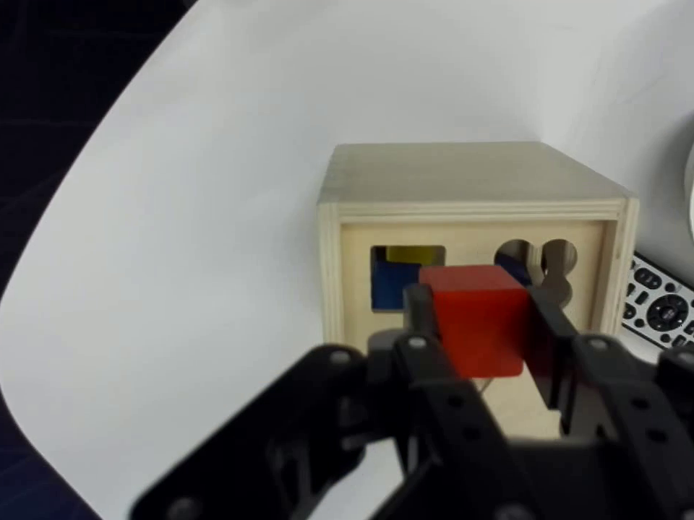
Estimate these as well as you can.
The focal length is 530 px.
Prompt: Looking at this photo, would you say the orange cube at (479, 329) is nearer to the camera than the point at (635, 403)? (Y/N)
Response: N

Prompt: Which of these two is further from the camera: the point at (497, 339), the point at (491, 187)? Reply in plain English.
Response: The point at (491, 187), it's more distant.

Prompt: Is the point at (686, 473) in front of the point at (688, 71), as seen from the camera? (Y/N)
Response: Y

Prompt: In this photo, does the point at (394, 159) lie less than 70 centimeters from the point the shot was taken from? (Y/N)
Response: Y

